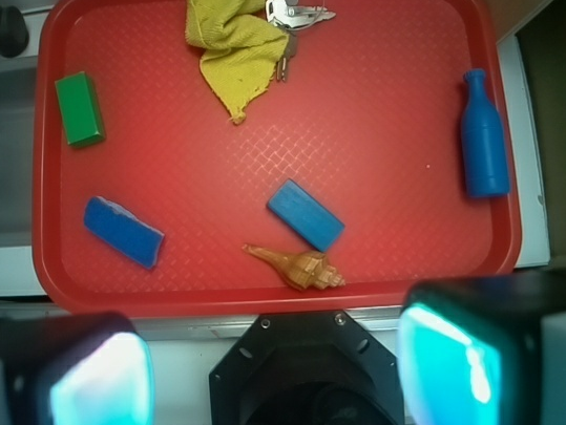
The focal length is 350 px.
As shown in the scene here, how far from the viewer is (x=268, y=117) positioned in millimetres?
299

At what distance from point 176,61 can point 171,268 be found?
181mm

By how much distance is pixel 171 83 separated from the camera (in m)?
0.298

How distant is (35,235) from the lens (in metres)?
0.265

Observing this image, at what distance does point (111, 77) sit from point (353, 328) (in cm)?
29.3

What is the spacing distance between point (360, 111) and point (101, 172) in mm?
231

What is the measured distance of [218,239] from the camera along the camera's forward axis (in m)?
0.289

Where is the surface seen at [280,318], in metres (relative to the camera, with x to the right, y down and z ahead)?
(-0.002, 0.083, 0.271)

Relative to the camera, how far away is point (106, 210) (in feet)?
0.871

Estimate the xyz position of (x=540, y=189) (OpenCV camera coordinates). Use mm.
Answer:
(239, -21, 310)

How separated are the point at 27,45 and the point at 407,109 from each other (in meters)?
0.357

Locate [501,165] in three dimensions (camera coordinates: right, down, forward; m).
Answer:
(0.180, -0.039, 0.279)

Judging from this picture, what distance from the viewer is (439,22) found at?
31.4cm

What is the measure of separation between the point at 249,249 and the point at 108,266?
119mm

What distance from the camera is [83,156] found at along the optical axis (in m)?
0.290

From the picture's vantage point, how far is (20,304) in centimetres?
28.0

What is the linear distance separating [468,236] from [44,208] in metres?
0.357

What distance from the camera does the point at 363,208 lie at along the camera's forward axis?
0.973ft
